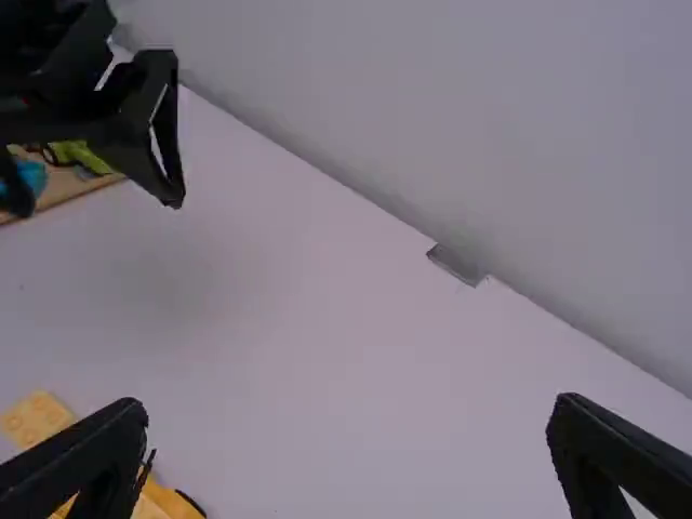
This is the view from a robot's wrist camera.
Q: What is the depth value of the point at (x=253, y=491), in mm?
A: 284 mm.
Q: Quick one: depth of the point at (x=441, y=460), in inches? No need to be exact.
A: 12 in.
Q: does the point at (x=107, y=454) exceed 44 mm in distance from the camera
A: Yes.
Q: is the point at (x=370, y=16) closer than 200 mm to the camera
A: No.
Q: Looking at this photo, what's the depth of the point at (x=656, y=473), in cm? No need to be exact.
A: 6 cm.
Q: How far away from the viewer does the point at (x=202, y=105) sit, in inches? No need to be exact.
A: 26 in.
